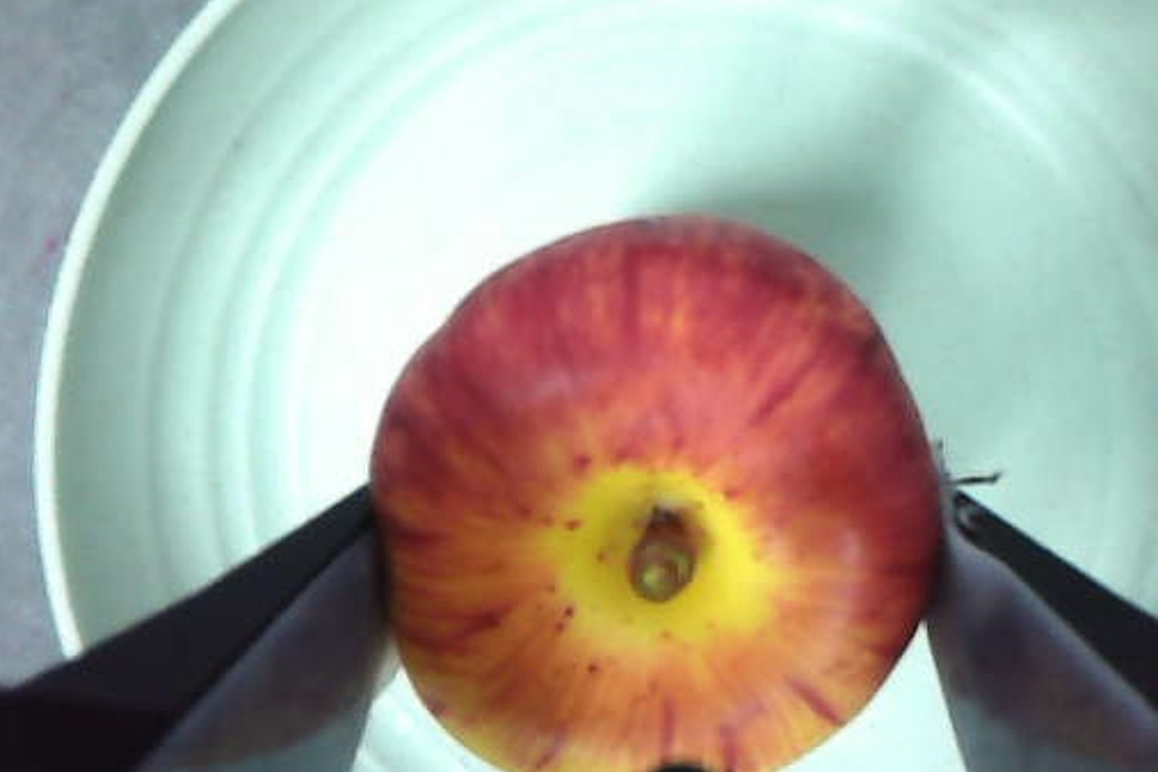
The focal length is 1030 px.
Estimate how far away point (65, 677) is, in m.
0.080
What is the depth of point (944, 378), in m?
0.172
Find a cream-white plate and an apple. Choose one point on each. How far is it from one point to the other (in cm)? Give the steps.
Cream-white plate: at (816, 17), depth ≈ 17.1 cm
Apple: at (654, 462), depth ≈ 10.4 cm
Gap in the image plane ≈ 6.9 cm
Depth gap = 17.1 - 10.4 = 6.7 cm
Straight-line distance = √(gap in the image plane² + depth gap²) = √(6.9² + 6.7²) = 9.6 cm
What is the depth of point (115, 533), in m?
0.162
